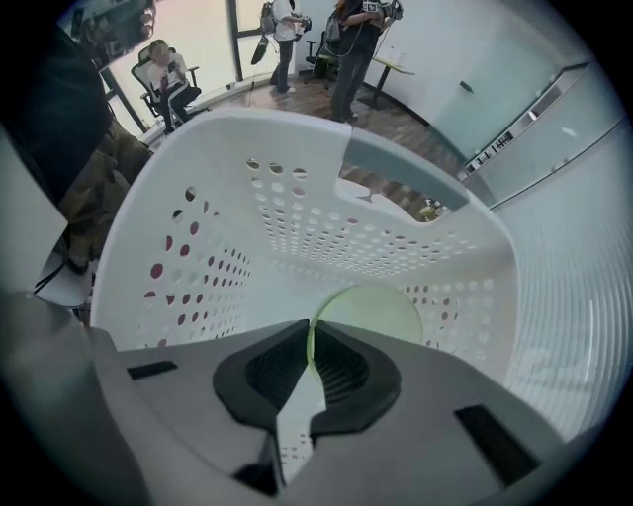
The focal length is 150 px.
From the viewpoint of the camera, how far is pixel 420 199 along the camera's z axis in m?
1.33

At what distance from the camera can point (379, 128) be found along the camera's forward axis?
160.5 cm

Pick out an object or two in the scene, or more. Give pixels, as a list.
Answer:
- white perforated basket (198, 248)
- pale green cup (369, 311)

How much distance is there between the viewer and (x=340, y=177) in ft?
4.13

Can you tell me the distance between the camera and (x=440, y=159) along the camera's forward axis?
165.0 cm

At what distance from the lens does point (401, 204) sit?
1267 millimetres

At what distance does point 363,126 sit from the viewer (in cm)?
157.1

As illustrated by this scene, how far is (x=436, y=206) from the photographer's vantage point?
110.3cm

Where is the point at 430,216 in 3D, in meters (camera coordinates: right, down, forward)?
(1.113, -0.311, 1.192)

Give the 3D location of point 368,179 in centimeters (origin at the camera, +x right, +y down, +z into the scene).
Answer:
(52.1, -66.6, 129.3)

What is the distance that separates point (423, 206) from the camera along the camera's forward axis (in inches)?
51.49
